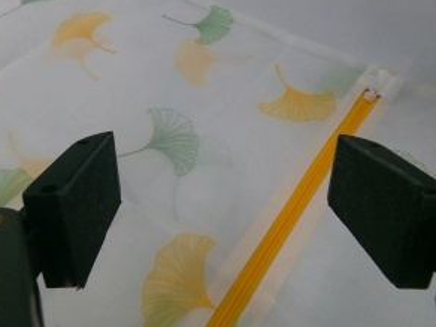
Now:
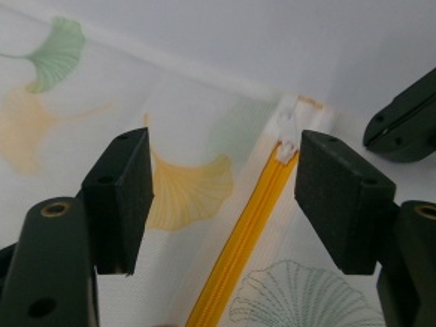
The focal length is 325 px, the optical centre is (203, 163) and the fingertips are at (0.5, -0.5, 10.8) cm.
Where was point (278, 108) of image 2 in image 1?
[366, 71]
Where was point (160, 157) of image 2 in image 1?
[288, 86]
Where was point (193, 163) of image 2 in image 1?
[310, 92]
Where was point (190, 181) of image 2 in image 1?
[308, 101]
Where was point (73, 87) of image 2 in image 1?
[227, 44]
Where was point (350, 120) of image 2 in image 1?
[415, 84]
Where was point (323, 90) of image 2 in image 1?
[404, 64]
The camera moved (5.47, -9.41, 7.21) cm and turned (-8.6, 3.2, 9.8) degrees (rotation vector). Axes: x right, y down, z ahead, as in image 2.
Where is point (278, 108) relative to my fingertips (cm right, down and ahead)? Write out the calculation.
In image 1: (366, 71)
Lens distortion: small
Corrected for the turn = (366, 71) rotated by (8.6, -3.2, -9.8) degrees = (330, -8)
Disparity in y = -8 − 108 = -116 px
Pixels from centre = -8 − 163 = -171 px
Depth = (focal length × move down − pixels from centre × move ahead) / disparity = (325 × (-9.41) − (-171) × 7.21) / (-116) = (-3058.25 − (-1232.91)) / (-116) = -1825.34 / (-116) = 15.7 cm
Right of the camera = (x − centre x) × depth / focal length = (278 − 203) × 15.7 / 325 = 3.6 cm
Down from the camera = (y − centre y) × depth / focal length = (108 − 163) × 15.7 / 325 = -2.7 cm
From the fingertips = (right, down, depth) − fingertips = (3.6, -2.7, 15.7) − (0.5, -0.5, 10.8) = (3.1, -2.2, 4.9) cm
Between the fingers? no
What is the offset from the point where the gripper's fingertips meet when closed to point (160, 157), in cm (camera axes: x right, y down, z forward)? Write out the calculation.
In image 1: (288, 86)
Lens distortion: small
Corrected for the turn = (288, 86) rotated by (8.6, -3.2, -9.8) degrees = (254, 21)
Disparity in y = 21 − 157 = -136 px
Pixels from centre = 21 − 163 = -142 px
Depth = (focal length × move down − pixels from centre × move ahead) / disparity = (325 × (-9.41) − (-142) × 7.21) / (-136) = (-3058.25 − (-1023.82)) / (-136) = -2034.43 / (-136) = 15.0 cm
Right of the camera = (x − centre x) × depth / focal length = (160 − 203) × 15.0 / 325 = -2.0 cm
Down from the camera = (y − centre y) × depth / focal length = (157 − 163) × 15.0 / 325 = -0.3 cm
From the fingertips = (right, down, depth) − fingertips = (-2.0, -0.3, 15.0) − (0.5, -0.5, 10.8) = (-2.5, 0.2, 4.2) cm
Between the fingers? no
